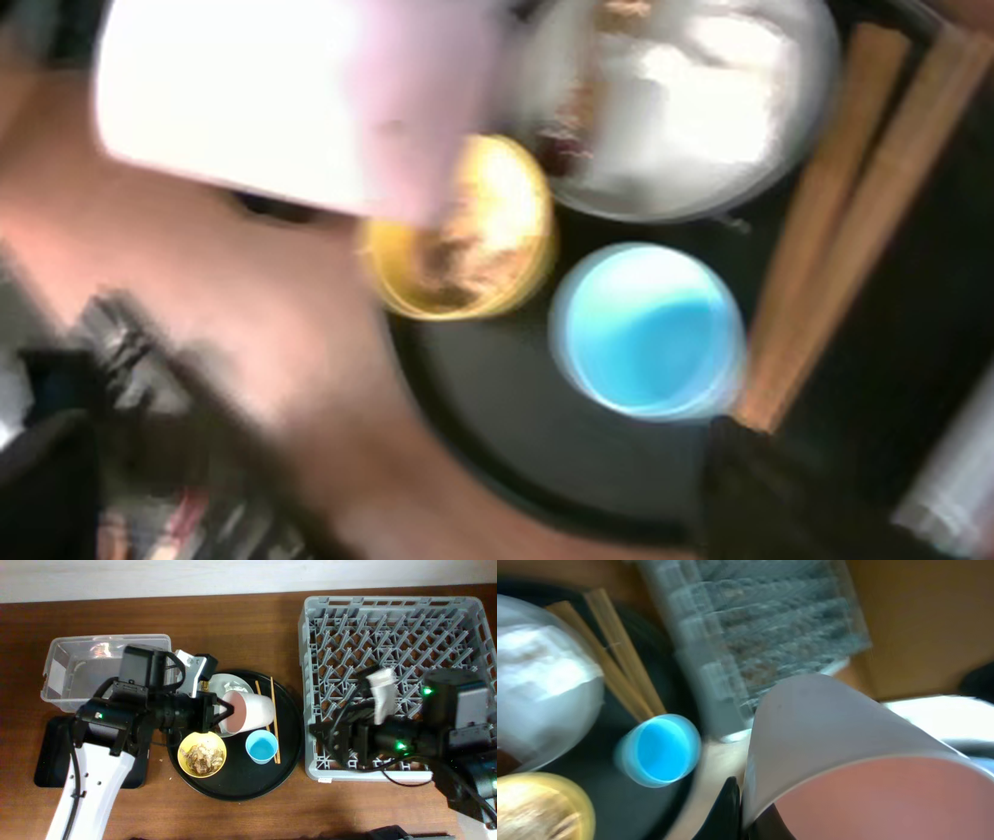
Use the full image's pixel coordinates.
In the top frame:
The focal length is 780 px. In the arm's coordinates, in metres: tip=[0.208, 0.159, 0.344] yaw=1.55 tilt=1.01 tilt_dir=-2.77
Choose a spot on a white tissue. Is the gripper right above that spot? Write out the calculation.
White tissue: at (714, 61)
Going straight down, the gripper lands at: (790, 536)
Gap right in the picture ≈ 0.015 m (measured parallel to the ground, though from here the point appears left of the landing spot)
Gap up in the picture ≈ 0.240 m
Picture right, in the arm's axes = (cos(yaw), sin(yaw)) = (cos(1.55), sin(1.55)) = (0.021, 1.000)
Picture up, in the arm's axes = (-sin(yaw), cos(yaw)) = (-1.000, 0.021)
Move = gap right × picture right + gap up × picture up = 0.015 × (0.021, 1.000) + 0.240 × (-1.000, 0.021) = (-0.240, 0.020) m
New position = tip + move = (0.208, 0.159) + (-0.240, 0.020) = (-0.032, 0.179) m
Distance to move = √((-0.240)² + 0.020²) = 0.241 m
Lined up (within 0.02 m)? 0.241 ≥ 0.02, so no
